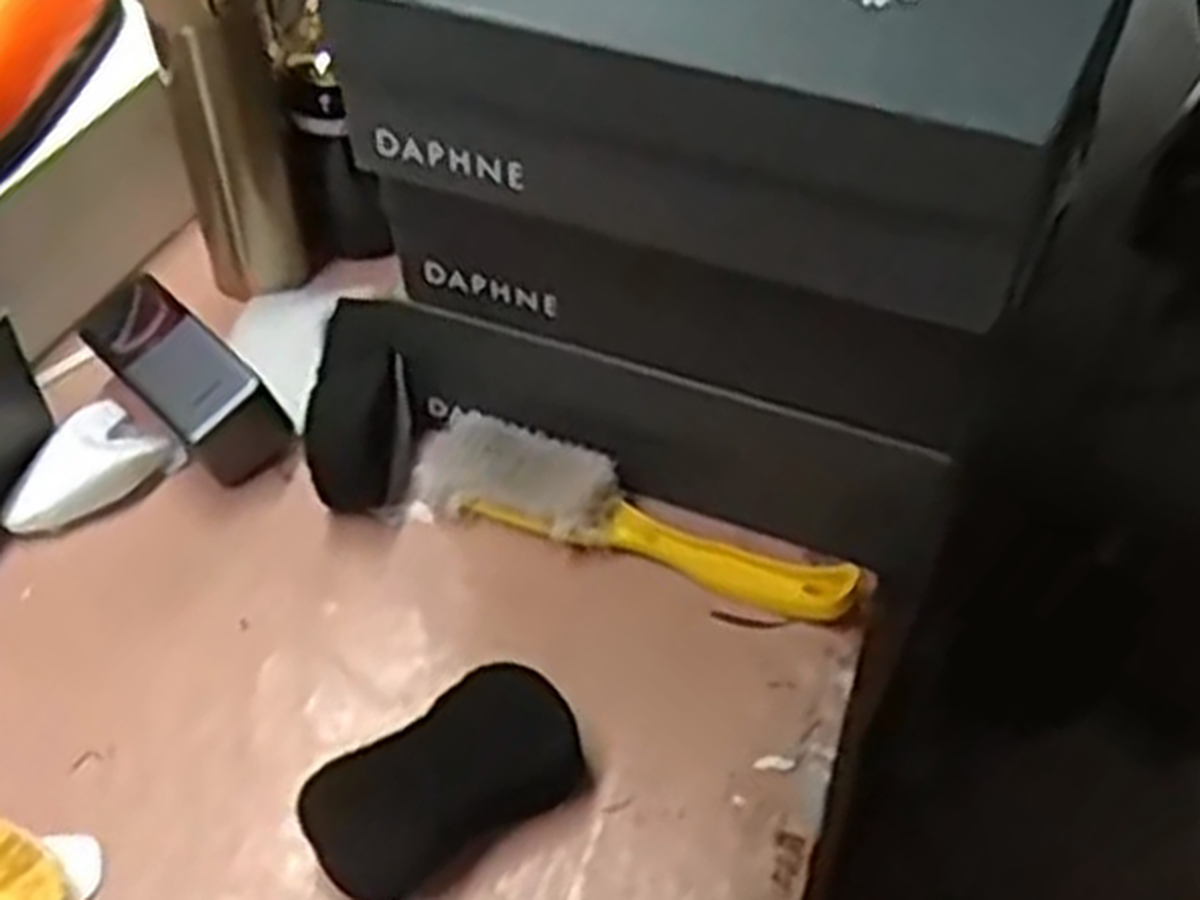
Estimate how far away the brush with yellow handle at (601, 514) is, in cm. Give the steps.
Endpoints: (419, 451), (863, 586)
Physical size ≈ 23.6 cm
Size in the image = √((863 − 419)² + (586 − 451)²) = 464 px
Focal length ≈ 1420 px
Depth = focal length × physical size / size in the image = 1420 × 23.6 / 464 = 72.2 cm
